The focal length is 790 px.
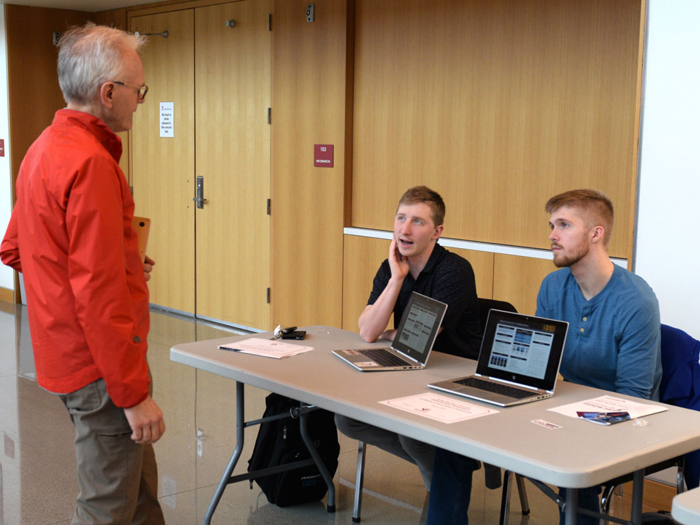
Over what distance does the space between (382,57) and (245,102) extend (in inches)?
57.9

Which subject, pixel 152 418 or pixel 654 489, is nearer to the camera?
pixel 152 418

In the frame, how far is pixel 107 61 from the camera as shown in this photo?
184 centimetres

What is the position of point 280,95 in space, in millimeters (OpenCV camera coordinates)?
(-506, -1216, 5782)

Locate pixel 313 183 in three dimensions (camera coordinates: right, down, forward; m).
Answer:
(-0.25, -0.56, 5.57)

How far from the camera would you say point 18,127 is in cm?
732

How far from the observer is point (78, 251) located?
1.74 metres

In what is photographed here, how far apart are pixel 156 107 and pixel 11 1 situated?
64.8 inches

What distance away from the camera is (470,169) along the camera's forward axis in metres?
4.64

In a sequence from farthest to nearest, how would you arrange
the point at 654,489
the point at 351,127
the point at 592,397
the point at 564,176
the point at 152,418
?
the point at 351,127 → the point at 564,176 → the point at 654,489 → the point at 592,397 → the point at 152,418

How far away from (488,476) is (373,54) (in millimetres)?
3115

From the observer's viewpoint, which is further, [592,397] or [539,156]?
[539,156]

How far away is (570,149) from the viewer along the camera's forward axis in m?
4.17

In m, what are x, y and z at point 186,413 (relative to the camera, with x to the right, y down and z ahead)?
(-0.88, 0.81, 4.27)

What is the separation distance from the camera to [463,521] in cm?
238

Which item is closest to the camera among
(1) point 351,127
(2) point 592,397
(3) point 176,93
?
(2) point 592,397

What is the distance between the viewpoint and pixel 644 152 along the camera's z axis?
314cm

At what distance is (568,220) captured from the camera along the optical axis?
8.22 ft

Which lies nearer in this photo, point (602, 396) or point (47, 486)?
point (602, 396)

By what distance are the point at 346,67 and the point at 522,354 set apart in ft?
11.2

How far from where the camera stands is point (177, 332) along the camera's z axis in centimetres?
625

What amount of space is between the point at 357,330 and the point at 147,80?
3.24 metres

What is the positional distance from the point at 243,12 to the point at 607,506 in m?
4.86
